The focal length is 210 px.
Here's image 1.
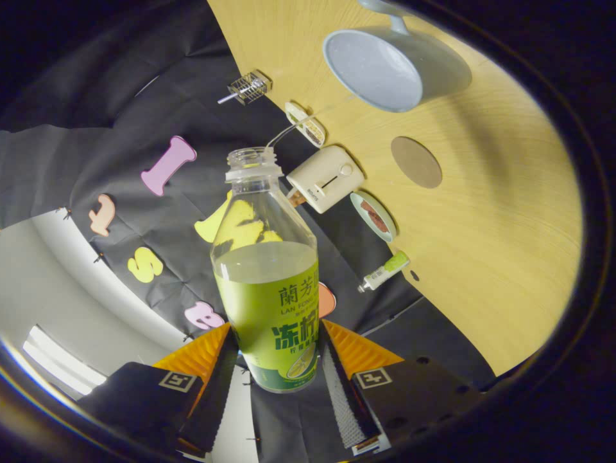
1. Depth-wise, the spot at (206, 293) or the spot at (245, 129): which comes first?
The spot at (245, 129)
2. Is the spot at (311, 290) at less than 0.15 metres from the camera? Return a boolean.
True
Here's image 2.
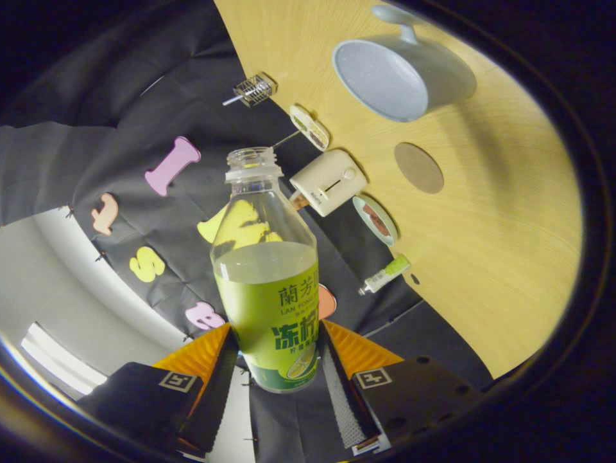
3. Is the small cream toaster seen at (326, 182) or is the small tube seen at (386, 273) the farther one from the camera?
The small tube
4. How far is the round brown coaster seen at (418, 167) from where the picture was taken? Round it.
0.33 metres
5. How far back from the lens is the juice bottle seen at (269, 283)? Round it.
0.09 metres
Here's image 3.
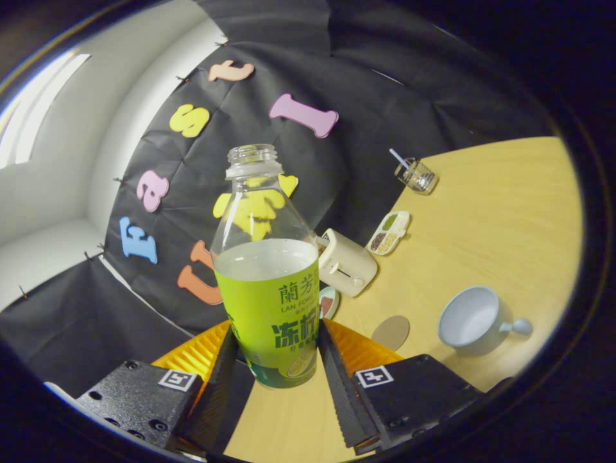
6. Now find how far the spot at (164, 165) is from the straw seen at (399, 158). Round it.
1.00 metres
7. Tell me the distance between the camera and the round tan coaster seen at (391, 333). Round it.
0.35 metres
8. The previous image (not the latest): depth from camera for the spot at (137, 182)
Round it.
0.67 metres
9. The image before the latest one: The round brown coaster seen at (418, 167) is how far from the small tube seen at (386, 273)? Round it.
0.47 metres
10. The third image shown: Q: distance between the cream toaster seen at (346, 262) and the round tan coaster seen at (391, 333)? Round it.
0.25 metres
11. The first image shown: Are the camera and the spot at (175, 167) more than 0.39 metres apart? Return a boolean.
True
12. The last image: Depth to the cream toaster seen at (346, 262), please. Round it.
0.54 metres
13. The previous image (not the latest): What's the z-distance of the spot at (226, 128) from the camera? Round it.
0.66 metres
